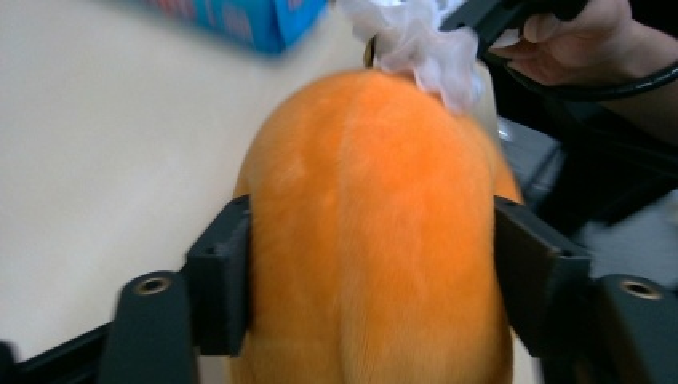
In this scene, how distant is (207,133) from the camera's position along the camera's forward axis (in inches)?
9.09

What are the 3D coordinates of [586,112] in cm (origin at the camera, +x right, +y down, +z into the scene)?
(23.4, -7.6, 32.7)

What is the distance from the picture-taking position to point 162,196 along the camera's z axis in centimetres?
19.1

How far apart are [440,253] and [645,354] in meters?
0.034

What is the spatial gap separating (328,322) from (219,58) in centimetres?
27.8

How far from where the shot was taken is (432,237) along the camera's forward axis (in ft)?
0.243

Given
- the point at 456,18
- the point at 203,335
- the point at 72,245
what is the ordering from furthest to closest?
the point at 72,245
the point at 456,18
the point at 203,335

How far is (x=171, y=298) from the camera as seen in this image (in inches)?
2.38

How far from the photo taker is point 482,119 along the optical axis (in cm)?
34.8

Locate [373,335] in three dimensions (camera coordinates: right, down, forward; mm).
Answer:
(7, 28, 69)

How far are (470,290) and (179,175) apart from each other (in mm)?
180

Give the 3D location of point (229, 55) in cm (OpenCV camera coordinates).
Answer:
(-9.4, -11.8, 29.8)

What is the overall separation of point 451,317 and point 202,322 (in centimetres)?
5.1

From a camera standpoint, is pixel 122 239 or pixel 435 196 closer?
pixel 435 196

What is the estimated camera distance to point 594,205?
1.296 ft

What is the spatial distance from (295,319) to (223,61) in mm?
269

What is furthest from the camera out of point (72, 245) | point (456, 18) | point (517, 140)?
point (517, 140)

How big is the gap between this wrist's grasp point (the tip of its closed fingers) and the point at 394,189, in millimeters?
38

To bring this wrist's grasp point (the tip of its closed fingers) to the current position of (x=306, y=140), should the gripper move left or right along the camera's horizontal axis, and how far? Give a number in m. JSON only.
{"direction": "left", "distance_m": 0.018}

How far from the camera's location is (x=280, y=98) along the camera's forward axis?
27.8 centimetres

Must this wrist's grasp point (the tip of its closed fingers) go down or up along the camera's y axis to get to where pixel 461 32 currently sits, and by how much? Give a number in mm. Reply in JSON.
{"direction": "up", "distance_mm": 60}

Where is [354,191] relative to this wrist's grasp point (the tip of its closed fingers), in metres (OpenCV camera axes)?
(-0.006, -0.008, -0.038)

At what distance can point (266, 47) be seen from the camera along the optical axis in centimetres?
29.7

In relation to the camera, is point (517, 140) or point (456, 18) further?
point (517, 140)

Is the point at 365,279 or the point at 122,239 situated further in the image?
the point at 122,239

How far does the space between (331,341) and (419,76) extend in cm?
7.8

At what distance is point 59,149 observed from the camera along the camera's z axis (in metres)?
0.193
